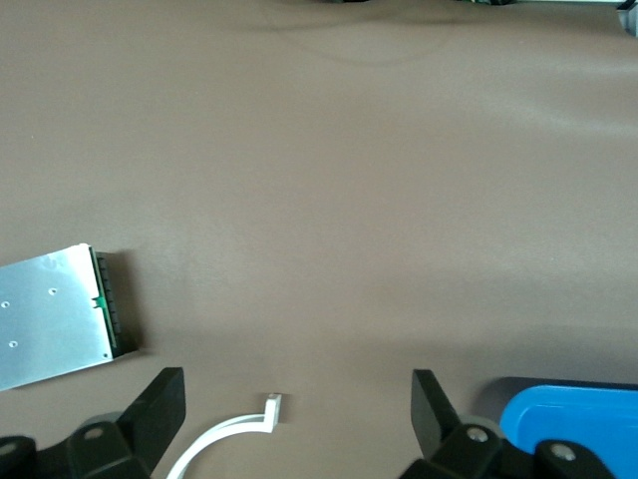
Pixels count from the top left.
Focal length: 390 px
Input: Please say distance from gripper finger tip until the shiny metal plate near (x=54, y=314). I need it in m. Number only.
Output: 0.257
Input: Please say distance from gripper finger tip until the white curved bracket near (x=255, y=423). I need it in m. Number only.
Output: 0.175
